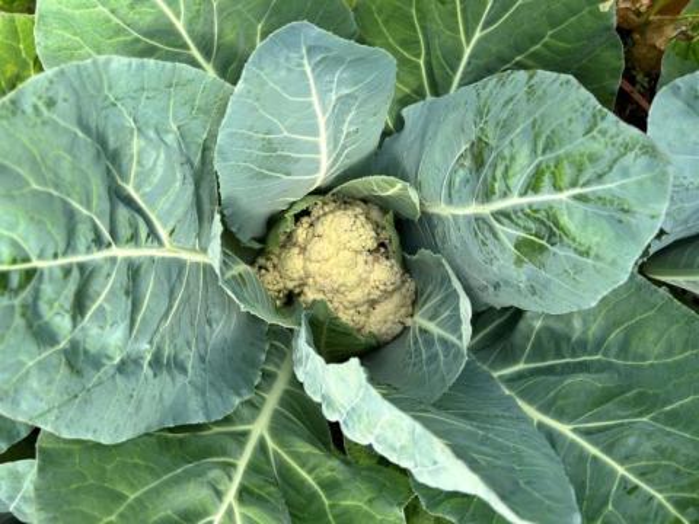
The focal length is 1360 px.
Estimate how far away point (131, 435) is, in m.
1.161
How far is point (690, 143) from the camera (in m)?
1.268
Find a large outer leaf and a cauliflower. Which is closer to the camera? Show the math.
Large outer leaf: pixel (530, 191), depth ≈ 111.0 cm
Cauliflower: pixel (342, 267), depth ≈ 125.9 cm
Comparison: 111.0 < 125.9
Answer: large outer leaf
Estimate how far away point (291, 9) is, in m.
1.256
